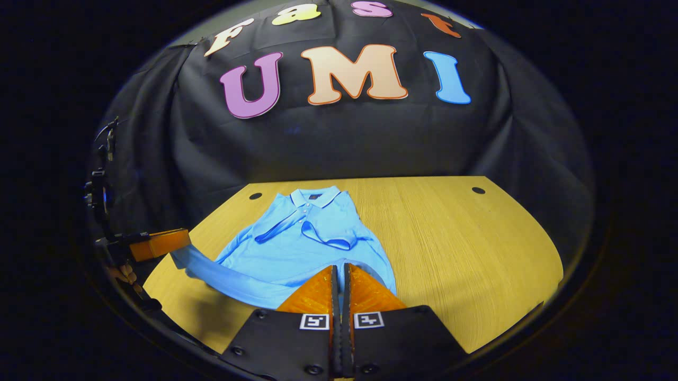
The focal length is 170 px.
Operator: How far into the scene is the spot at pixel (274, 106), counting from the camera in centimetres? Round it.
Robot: roughly 52 cm
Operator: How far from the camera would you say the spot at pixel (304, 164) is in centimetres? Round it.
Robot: roughly 65 cm
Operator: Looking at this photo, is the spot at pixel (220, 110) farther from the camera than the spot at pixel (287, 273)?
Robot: yes
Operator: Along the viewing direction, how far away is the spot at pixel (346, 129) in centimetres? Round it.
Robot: roughly 57 cm
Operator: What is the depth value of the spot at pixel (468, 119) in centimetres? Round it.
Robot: roughly 48 cm
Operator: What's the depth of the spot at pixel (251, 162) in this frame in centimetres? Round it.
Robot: roughly 65 cm
